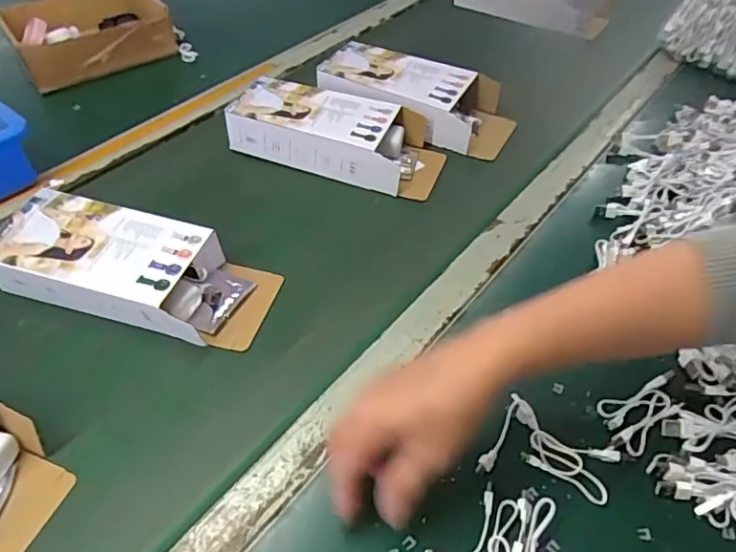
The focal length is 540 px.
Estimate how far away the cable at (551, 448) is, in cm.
40.3
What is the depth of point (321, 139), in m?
0.63
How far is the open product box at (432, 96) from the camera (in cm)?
71.4
